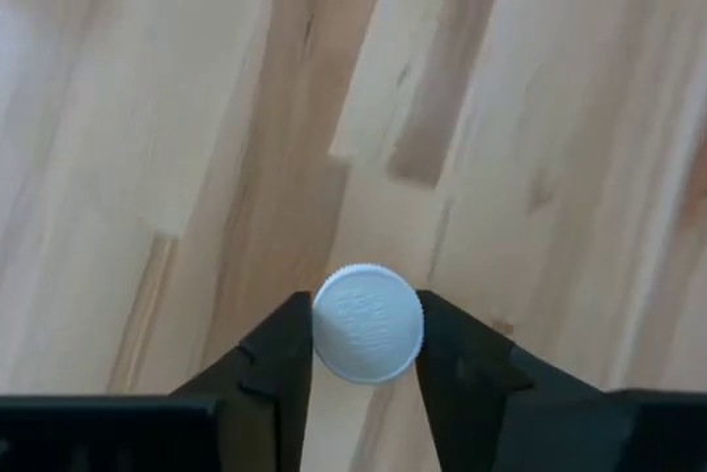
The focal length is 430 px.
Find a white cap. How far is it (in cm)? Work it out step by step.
Location: (367, 325)
Endpoints: (367, 264), (367, 383)
Size in pixels = 383 - 264 = 119 px
True size ≈ 2.6 cm
Distance from the camera = focal length · true size / size in pixels = 430 · 2.6 / 119 = 9.4 cm
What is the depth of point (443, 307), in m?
0.094
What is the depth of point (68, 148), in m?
0.174
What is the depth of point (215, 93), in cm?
17.3
